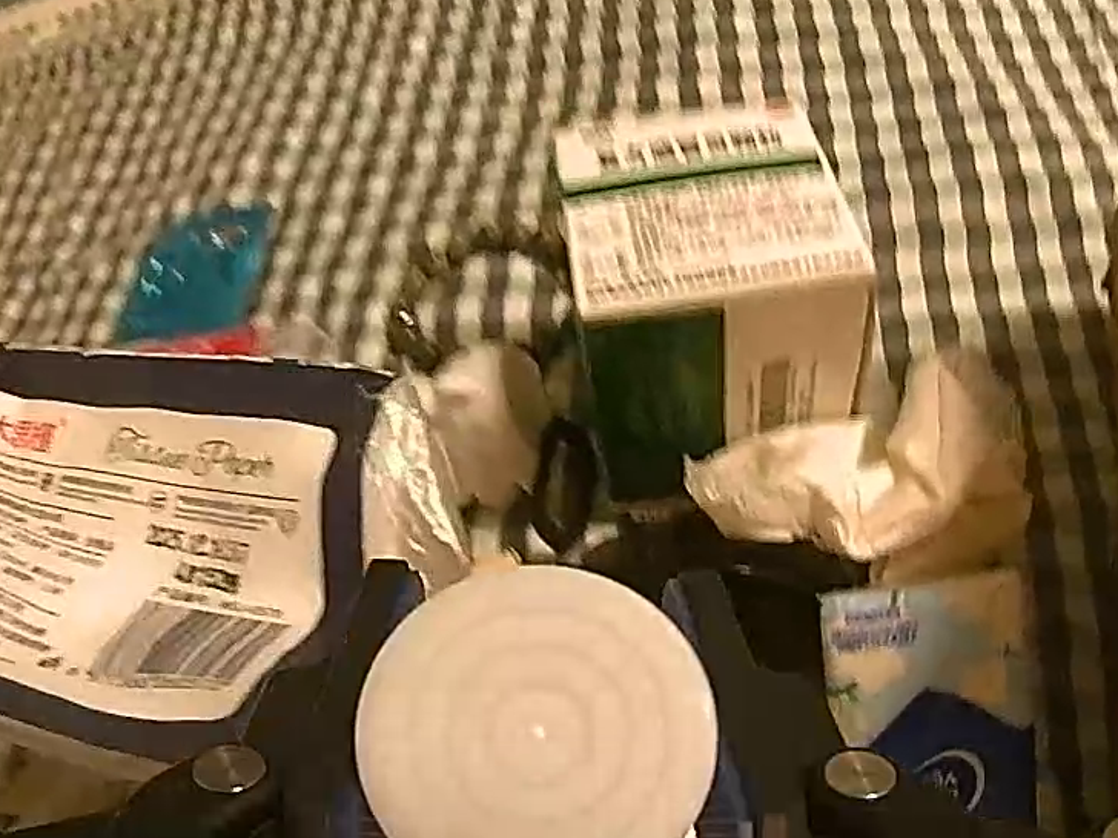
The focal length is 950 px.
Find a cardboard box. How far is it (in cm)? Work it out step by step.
Position in the image: (717, 249)
Edge pixels: (579, 318), (873, 274)
Size in the image = √((873 - 579)² + (318 - 274)²) = 297 px
True size ≈ 7.4 cm
Distance = focal length × true size / size in the image = 950 × 7.4 / 297 = 23.7 cm
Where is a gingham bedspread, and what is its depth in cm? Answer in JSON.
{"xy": [386, 89], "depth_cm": 46.6}
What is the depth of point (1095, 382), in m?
0.286
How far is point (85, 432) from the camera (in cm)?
17.2
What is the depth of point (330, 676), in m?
0.091
